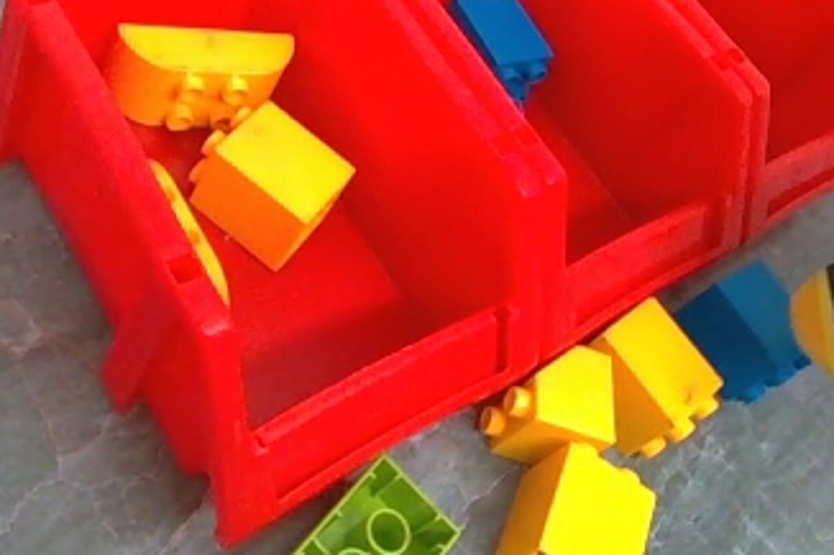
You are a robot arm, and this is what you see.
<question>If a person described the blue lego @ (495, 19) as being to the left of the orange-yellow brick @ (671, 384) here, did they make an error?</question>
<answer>no</answer>
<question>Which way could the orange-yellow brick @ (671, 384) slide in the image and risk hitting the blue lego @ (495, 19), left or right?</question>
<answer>left</answer>
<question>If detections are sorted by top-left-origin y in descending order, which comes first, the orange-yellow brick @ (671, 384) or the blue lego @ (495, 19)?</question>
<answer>the orange-yellow brick</answer>
